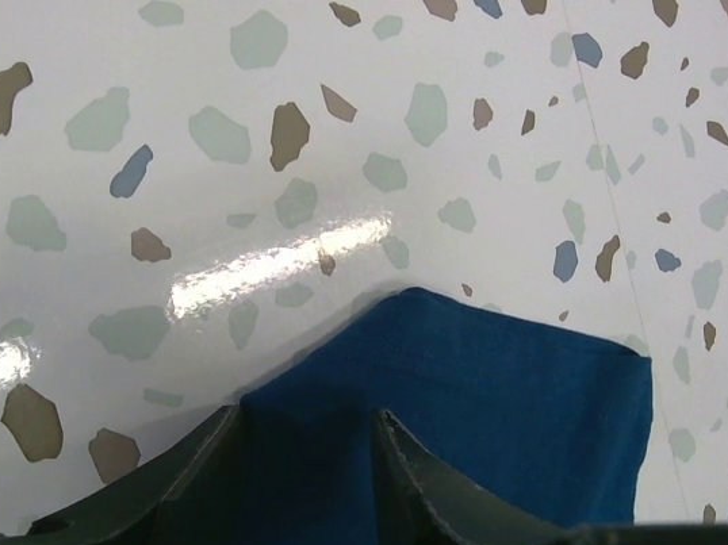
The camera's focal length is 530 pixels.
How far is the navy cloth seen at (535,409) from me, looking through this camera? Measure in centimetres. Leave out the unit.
18.7
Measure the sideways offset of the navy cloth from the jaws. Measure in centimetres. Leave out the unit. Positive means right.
+7.9
